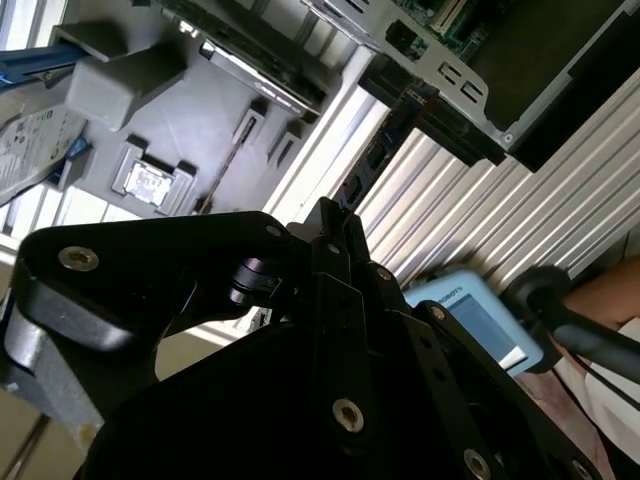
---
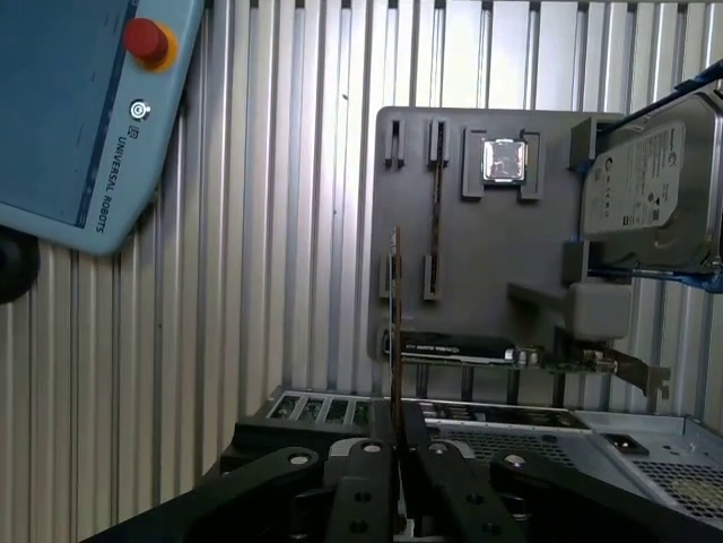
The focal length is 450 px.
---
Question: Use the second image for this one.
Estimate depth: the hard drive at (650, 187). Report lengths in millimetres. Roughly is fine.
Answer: 273

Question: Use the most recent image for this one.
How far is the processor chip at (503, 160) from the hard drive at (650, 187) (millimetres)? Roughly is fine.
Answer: 113

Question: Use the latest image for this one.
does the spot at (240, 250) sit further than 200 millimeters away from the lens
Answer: yes

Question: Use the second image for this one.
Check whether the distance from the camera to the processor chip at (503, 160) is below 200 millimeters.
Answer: no

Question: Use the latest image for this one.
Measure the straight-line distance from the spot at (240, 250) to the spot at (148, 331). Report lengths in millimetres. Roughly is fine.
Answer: 112

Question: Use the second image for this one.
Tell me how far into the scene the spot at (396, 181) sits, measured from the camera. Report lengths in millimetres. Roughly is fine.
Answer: 375

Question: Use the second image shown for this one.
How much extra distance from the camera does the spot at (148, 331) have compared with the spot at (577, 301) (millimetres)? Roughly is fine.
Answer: 160

